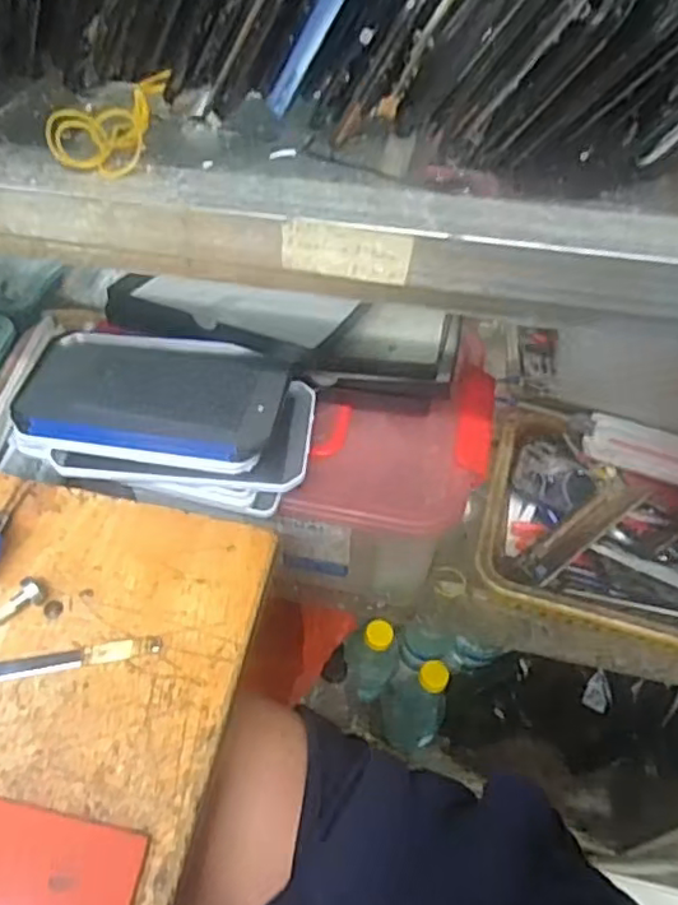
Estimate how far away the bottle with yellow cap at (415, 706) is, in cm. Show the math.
Opposite edges: (402, 663), (402, 753)
Actual span ≈ 11.1 cm
Span in pixels = 753 - 663 = 90 px
Focal length ≈ 720 px
Depth = focal length · actual span / span in pixels = 720 · 11.1 / 90 = 88.8 cm
